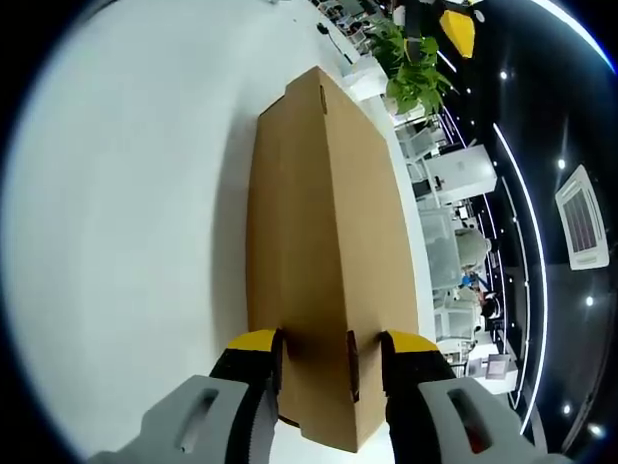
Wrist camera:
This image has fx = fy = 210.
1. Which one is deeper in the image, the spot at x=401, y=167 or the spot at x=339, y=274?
The more distant is the spot at x=401, y=167.
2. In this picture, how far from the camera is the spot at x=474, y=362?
Approximately 2.020 m.
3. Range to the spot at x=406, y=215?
Depth: 0.626 m.
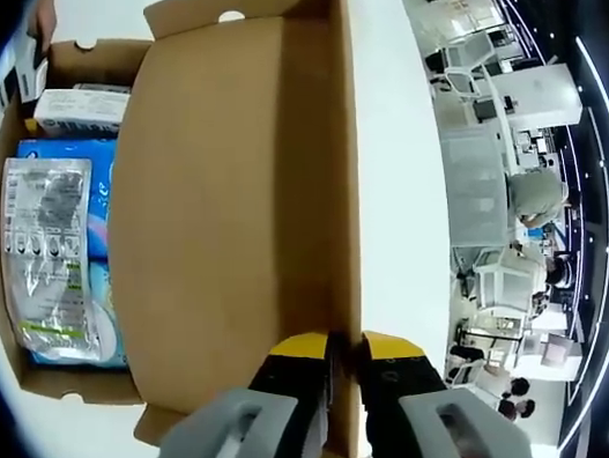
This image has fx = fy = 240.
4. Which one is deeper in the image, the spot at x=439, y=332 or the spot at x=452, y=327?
The more distant is the spot at x=452, y=327.
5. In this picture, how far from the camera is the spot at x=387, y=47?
Approximately 0.486 m.
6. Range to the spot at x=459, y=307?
Depth: 2.337 m.
